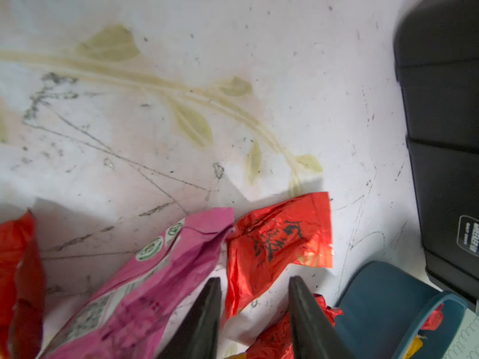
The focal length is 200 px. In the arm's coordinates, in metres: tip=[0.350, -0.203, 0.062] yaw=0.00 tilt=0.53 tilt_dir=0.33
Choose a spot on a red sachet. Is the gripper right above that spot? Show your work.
Red sachet: at (281, 234)
Where the gripper would land: (231, 253)
Error right in the picture ≈ 0.038 m
Error up in the picture ≈ -0.002 m
Picture right, in the arm's axes = (cos(yaw), sin(yaw)) = (cos(0.00), sin(0.00)) = (1.000, 0.000)
Picture up, in the arm's axes = (-sin(yaw), cos(yaw)) = (0.000, 1.000)
Move = error right × picture right + error up × picture up = 0.038 × (1.000, 0.000) + (-0.002) × (0.000, 1.000) = (0.038, -0.002) m
New position = tip + move = (0.350, -0.203) + (0.038, -0.002) = (0.388, -0.205) m
Length of the move = √(0.038² + (-0.002)²) = 0.038 m
Lined up (within 0.02 m)? 0.038 ≥ 0.02, so no
